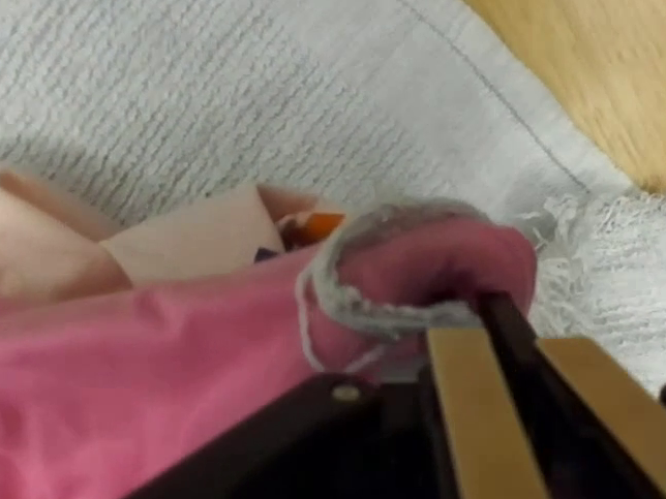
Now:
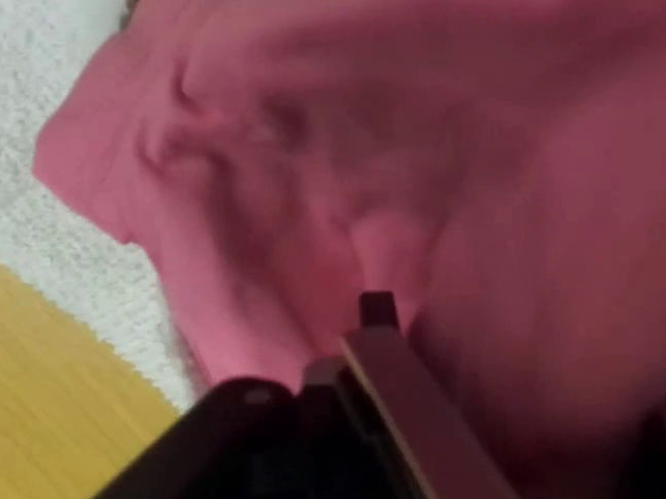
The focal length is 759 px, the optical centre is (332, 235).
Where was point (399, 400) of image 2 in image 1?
on the gripper
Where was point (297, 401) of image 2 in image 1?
on the gripper
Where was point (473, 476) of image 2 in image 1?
on the gripper
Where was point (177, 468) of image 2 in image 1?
on the gripper
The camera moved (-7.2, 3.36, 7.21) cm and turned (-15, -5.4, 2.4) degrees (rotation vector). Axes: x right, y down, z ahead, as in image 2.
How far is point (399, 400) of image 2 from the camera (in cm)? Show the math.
Same point in image 1: it moves with the camera, so can't triangulate
Estimated depth ≈ 10.7 cm
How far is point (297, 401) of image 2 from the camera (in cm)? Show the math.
Same point in image 1: it moves with the camera, so can't triangulate
Estimated depth ≈ 11.8 cm
